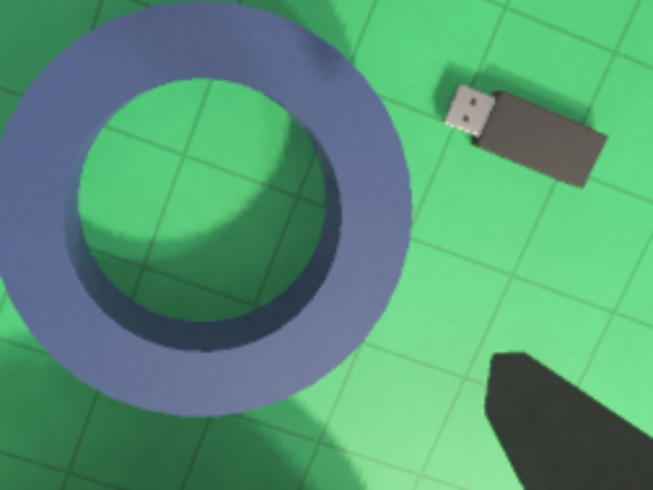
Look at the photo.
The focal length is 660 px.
Query: Which is nearer to the camera, would you say: pixel (187,460) or pixel (94,335)?
Result: pixel (94,335)
Query: Which is at less depth: pixel (345,125) or pixel (265,452)?
Result: pixel (345,125)
Query: Going by depth from the camera, is pixel (3,260) the nearer one relative to the plug located at (527,133)?
Result: yes
Query: what is distance of pixel (465,185) to the camera
In centimetres, please. Leave out the unit.
Result: 21.3
